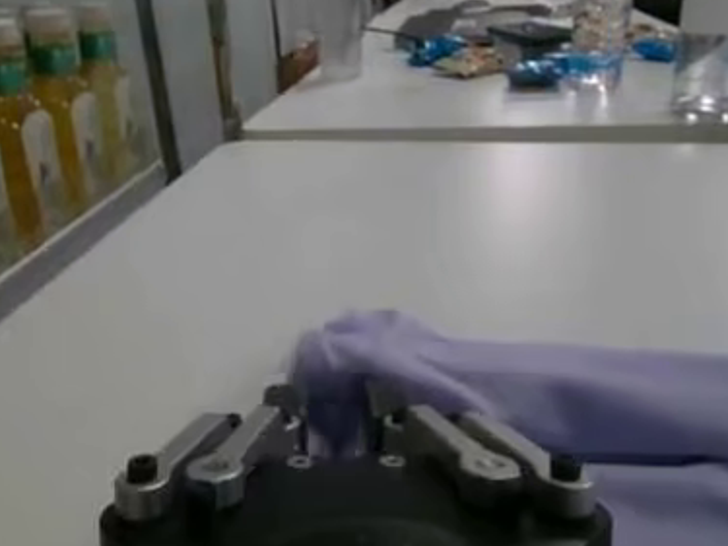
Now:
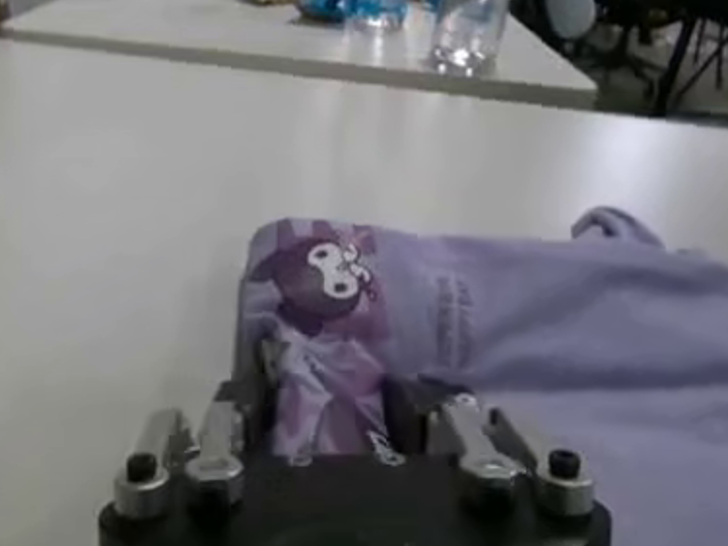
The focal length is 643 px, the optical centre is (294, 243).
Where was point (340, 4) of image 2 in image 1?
[553, 67]
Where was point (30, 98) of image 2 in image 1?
[298, 188]
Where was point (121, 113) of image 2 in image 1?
[386, 194]
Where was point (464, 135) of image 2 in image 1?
out of view
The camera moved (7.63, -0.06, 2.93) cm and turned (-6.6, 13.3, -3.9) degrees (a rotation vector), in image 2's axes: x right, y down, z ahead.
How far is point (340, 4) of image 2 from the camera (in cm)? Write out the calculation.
Same point in image 1: (553, 67)
Lens distortion: small
With the camera's turn undone = (553, 67) rotated by (6.6, -13.3, 3.9) degrees = (411, 12)
Parallax in x = 411 - 340 = 71 px
Pixels from centre = 411 - 294 = 117 px
Depth = (focal length * move right - pixels from centre * move ahead) / parallax = (643 * 7.63 - 117 * 2.93) / 71 = (4906.09 - 342.81) / 71 = 4563.28 / 71 = 64.3 cm
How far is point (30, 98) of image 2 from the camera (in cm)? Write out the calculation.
Same point in image 1: (298, 188)
Lens distortion: small
With the camera's turn undone = (298, 188) rotated by (6.6, -13.3, 3.9) degrees = (151, 105)
Parallax in x = 151 - 30 = 121 px
Pixels from centre = 151 - 294 = -143 px
Depth = (focal length * move right - pixels from centre * move ahead) / parallax = (643 * 7.63 - (-143) * 2.93) / 121 = (4906.09 - (-418.99)) / 121 = 5325.08 / 121 = 44.0 cm
